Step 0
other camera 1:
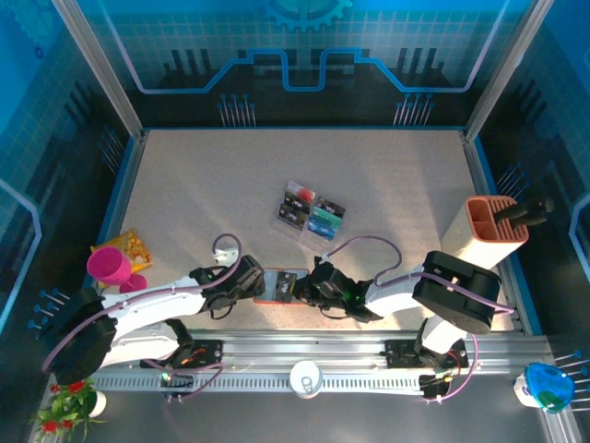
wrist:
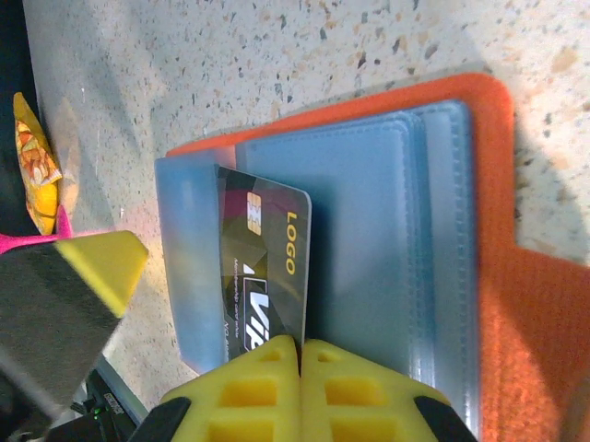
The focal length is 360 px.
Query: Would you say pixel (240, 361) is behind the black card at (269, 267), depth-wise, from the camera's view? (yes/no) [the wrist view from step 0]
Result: No
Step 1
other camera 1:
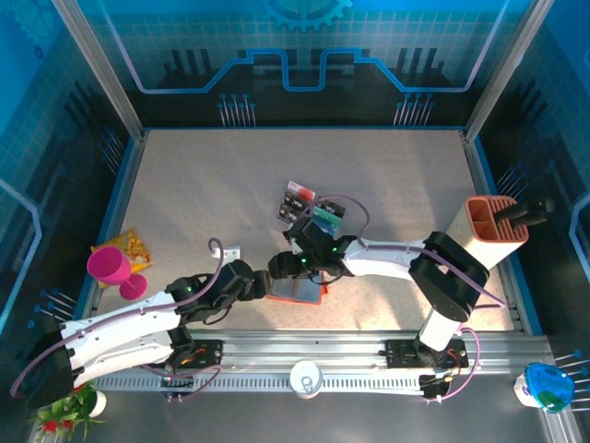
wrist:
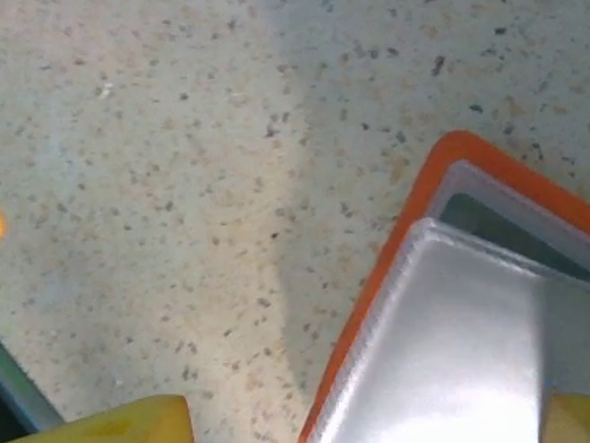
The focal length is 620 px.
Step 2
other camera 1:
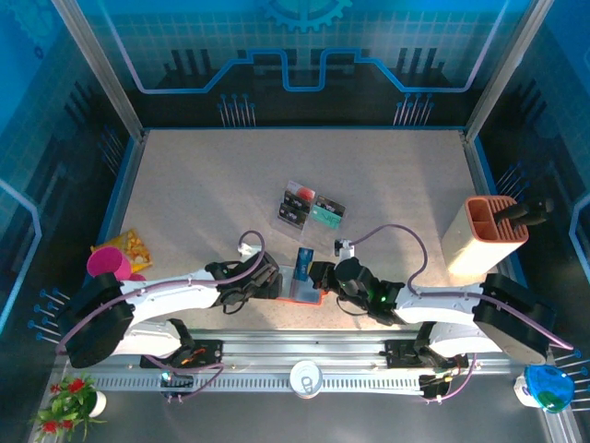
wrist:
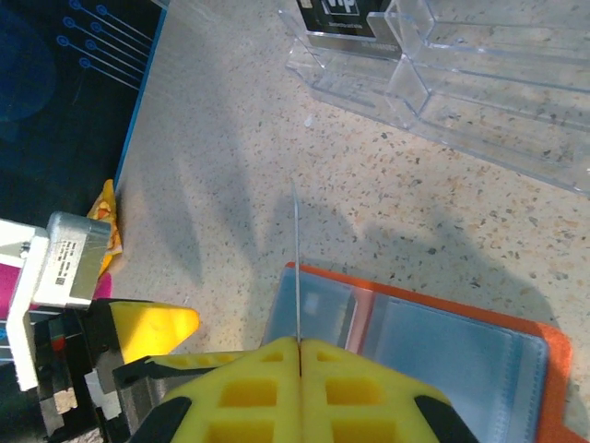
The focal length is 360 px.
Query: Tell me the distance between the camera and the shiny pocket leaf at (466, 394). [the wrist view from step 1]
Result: 10.5 centimeters
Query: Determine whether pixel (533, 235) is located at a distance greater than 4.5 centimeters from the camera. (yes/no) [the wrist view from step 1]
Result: Yes
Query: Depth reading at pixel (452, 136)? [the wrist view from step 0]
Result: 6.2 centimeters
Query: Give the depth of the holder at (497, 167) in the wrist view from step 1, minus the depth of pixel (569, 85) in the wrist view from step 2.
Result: -2.3 centimeters
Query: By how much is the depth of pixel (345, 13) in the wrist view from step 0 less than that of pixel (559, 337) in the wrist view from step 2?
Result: 3.8 centimeters
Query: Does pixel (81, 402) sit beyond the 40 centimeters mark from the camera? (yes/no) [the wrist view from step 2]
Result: No
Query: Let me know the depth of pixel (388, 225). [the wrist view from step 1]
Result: 14.2 centimeters
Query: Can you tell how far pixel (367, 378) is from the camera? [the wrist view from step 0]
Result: 7.1 centimeters
